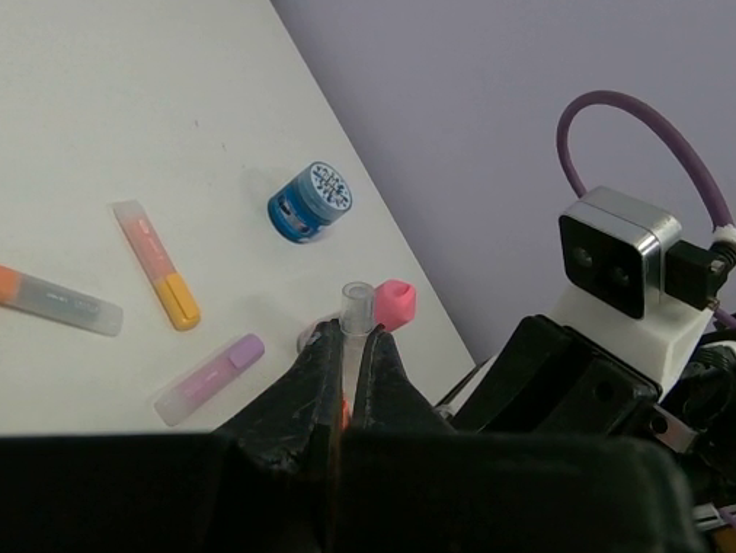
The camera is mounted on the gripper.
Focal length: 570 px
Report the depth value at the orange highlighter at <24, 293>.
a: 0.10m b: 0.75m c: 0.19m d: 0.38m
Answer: d
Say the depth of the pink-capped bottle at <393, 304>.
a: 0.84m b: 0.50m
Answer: b
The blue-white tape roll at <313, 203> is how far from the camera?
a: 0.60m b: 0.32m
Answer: a
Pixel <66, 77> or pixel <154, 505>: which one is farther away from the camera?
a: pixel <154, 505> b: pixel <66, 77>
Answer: b
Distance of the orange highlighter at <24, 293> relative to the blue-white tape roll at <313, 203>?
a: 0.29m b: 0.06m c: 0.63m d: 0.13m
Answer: a
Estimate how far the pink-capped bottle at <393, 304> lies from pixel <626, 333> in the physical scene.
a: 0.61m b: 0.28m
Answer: b
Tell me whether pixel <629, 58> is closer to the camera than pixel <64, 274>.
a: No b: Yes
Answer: a
